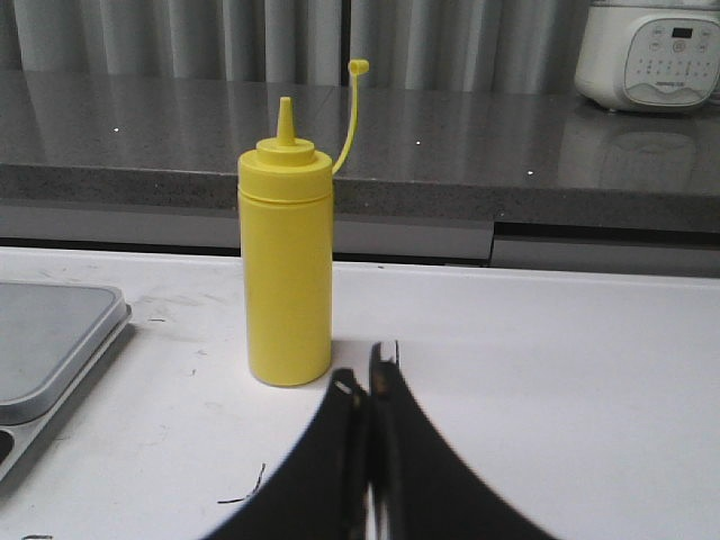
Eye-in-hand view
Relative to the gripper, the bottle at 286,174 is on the left.
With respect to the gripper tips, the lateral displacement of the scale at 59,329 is 8.6 inches left.
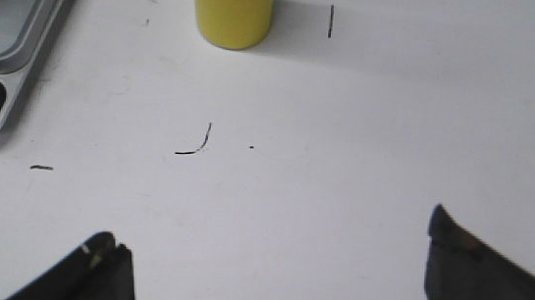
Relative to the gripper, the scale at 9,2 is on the left.
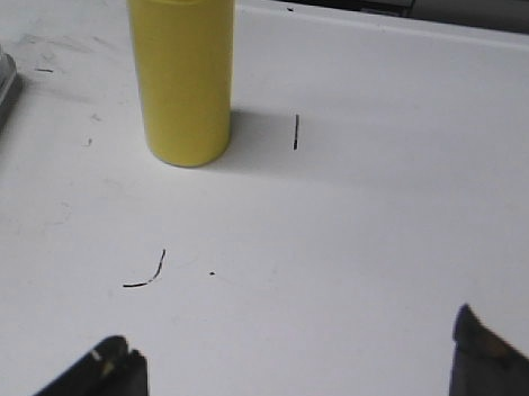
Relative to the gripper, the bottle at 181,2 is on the left.
